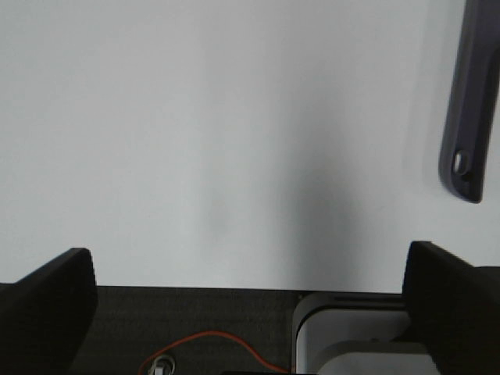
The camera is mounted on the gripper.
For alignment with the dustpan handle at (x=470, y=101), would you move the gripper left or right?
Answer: right
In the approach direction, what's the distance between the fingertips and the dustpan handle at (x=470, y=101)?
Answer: ~9.1 in
